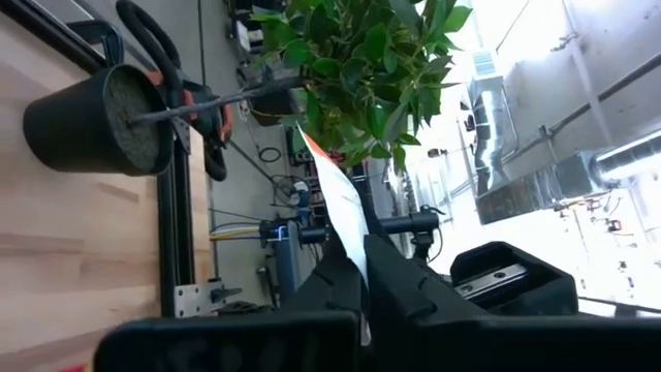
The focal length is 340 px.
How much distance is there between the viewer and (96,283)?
0.384 meters

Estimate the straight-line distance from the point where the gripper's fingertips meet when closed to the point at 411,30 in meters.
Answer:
0.222

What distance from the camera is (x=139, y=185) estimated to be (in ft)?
1.631

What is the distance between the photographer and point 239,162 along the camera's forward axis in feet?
11.392

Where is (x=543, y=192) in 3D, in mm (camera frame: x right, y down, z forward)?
(1786, 29, 2818)

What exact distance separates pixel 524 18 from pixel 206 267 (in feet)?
12.777

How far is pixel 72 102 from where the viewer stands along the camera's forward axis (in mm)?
314

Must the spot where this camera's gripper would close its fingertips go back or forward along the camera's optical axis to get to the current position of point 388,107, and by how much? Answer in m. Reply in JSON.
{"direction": "forward", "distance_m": 0.185}

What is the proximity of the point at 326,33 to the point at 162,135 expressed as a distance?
0.252 metres

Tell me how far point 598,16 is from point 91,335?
11.561 feet

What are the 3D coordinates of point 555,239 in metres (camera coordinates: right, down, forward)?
(1.948, 0.439, 2.912)

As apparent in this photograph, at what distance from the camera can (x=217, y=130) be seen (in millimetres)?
1563

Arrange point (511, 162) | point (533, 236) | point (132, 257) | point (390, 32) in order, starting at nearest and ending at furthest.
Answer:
point (390, 32) → point (132, 257) → point (533, 236) → point (511, 162)

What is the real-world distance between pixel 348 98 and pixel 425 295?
0.862ft

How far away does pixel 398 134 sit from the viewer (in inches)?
11.84

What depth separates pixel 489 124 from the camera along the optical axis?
12.280 feet

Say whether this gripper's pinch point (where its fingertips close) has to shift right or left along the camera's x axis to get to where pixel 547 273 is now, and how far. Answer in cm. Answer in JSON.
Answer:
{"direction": "right", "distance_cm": 10.2}

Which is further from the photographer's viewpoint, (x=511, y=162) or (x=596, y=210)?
(x=511, y=162)

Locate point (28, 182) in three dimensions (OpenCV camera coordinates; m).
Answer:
(-0.296, -0.007, 0.321)

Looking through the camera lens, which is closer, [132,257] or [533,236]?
[132,257]

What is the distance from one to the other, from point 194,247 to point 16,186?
321 mm

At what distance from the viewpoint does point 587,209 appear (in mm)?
2601

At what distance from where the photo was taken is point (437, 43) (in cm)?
28.9

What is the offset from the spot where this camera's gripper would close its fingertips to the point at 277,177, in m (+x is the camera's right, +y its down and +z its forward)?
(-0.823, -0.194, 4.748)

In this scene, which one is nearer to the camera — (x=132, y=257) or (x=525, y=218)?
(x=132, y=257)

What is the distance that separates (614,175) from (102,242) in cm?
291.0

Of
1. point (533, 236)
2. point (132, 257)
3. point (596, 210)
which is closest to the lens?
point (132, 257)
